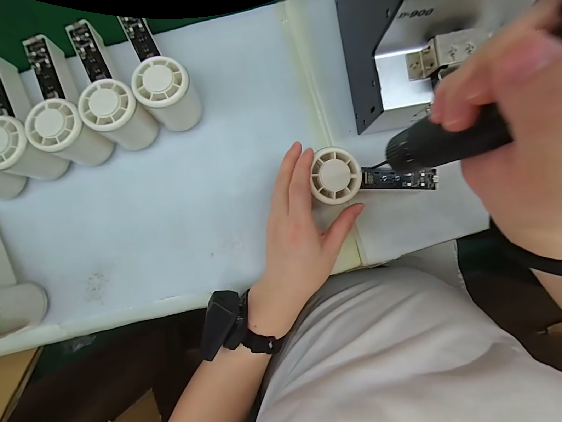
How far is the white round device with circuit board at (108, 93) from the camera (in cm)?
29.1
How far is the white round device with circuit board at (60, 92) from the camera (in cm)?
29.2
